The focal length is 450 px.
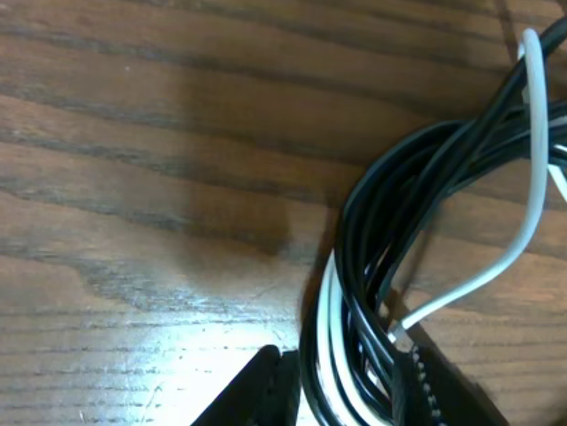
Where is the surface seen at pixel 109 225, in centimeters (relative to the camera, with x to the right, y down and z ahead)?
(-4.2, 0.3, 11.6)

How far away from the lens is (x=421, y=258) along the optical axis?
4.80 inches

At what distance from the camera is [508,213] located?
121 millimetres

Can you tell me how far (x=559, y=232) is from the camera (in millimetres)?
123

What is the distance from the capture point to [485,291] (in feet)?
0.410

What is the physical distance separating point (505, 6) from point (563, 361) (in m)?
0.109

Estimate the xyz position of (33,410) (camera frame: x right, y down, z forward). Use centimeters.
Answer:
(-6.3, 5.1, 12.4)

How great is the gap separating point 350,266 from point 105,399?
7.4 cm

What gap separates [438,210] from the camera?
4.71 inches

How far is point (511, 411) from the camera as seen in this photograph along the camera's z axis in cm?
13.3

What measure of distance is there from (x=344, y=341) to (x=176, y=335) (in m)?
0.044

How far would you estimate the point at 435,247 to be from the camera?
12.2 cm

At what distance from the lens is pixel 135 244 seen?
117 millimetres

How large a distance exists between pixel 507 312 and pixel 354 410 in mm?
55

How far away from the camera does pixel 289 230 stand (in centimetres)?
11.9

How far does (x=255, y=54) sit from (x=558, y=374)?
132 millimetres

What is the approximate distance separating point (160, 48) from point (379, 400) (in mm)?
101

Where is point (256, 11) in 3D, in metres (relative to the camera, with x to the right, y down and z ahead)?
(-0.006, -0.048, 0.108)
